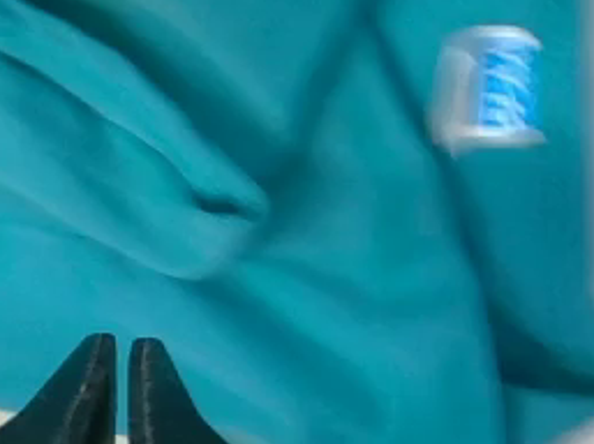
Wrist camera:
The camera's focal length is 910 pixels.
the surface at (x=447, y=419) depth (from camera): 9.7 inches
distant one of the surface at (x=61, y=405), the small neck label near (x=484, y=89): The small neck label near (x=484, y=89)
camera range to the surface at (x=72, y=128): 8.9 inches
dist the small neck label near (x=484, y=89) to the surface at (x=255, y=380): 4.1 inches
